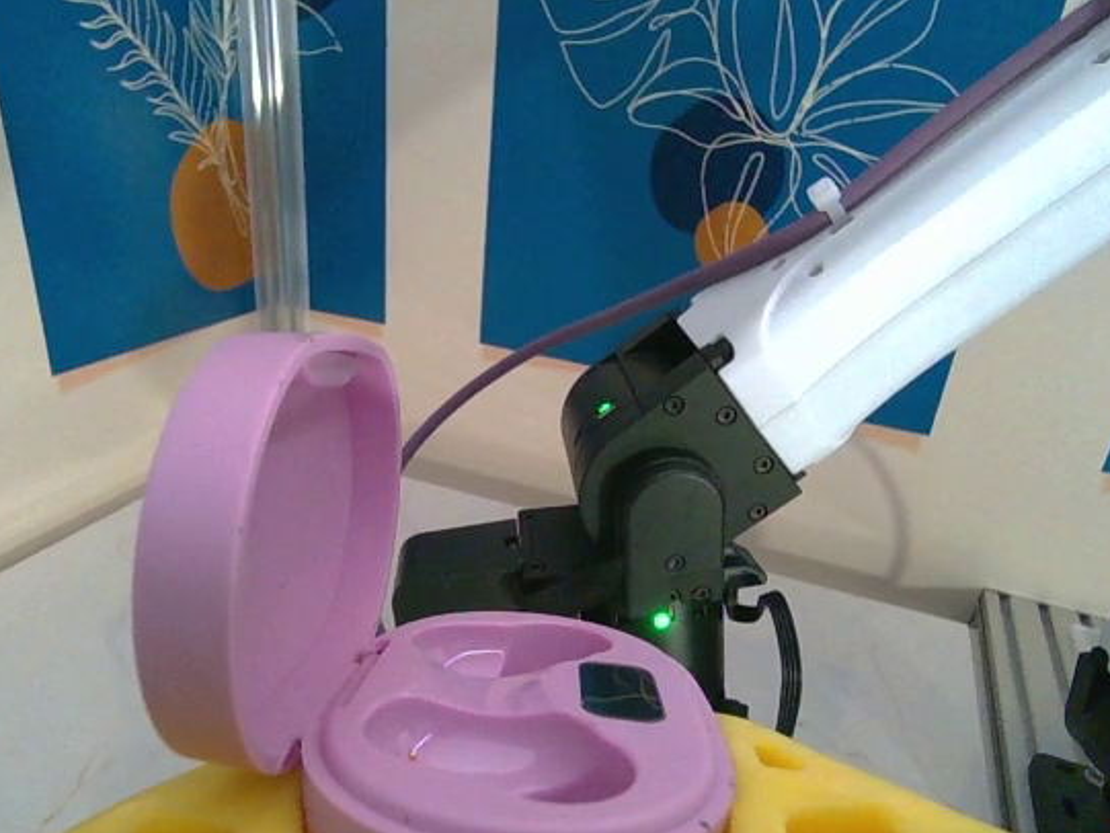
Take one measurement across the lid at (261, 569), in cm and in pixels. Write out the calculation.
Real size ≈ 3.6 cm
Edges: (233, 763), (295, 335)
Size in pixels = √((295 - 233)² + (763 - 335)²) = 432 px
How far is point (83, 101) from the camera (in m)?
0.620
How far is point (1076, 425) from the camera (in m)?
0.611
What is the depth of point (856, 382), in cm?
25.2
